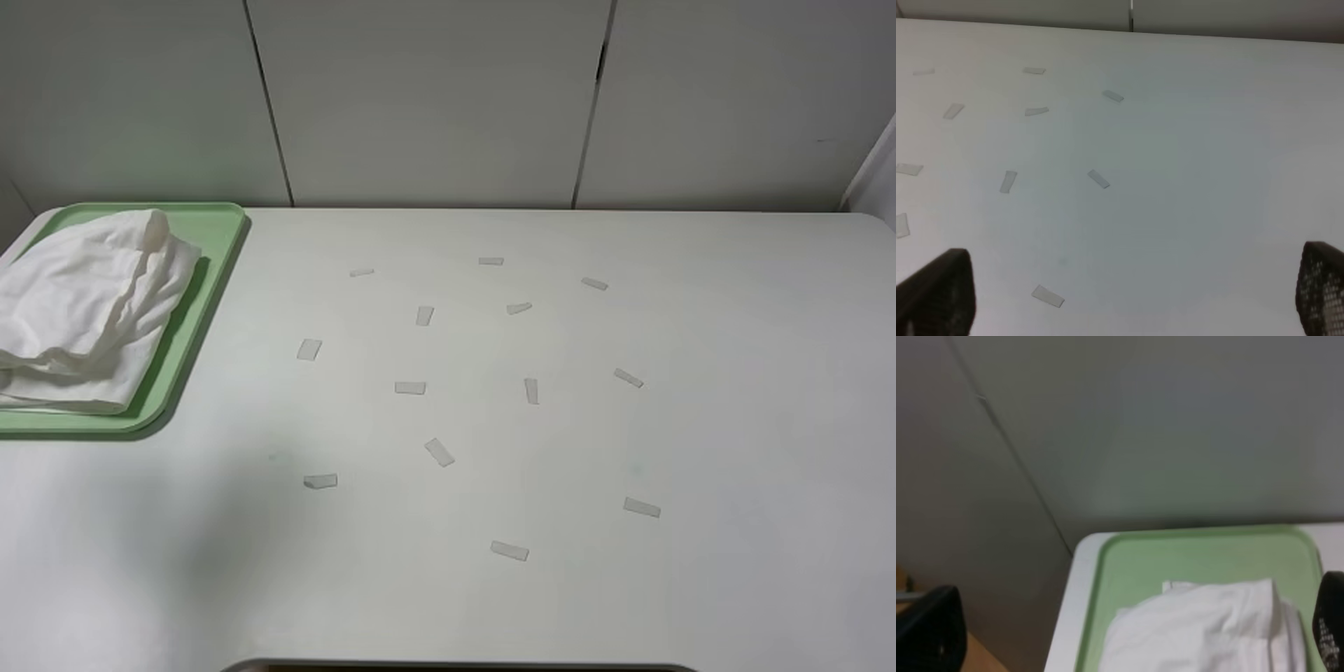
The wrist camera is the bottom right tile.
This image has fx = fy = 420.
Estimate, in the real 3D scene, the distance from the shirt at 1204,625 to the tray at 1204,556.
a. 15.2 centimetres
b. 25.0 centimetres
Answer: a. 15.2 centimetres
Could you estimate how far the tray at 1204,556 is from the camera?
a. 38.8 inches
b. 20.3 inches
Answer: b. 20.3 inches
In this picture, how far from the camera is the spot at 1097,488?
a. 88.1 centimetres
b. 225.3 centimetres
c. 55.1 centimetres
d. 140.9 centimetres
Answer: c. 55.1 centimetres
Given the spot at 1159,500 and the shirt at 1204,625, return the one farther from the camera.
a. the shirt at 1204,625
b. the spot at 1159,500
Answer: b. the spot at 1159,500
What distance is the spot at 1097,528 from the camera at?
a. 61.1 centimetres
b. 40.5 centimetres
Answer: a. 61.1 centimetres
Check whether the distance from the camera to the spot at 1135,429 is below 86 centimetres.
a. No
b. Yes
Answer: b. Yes
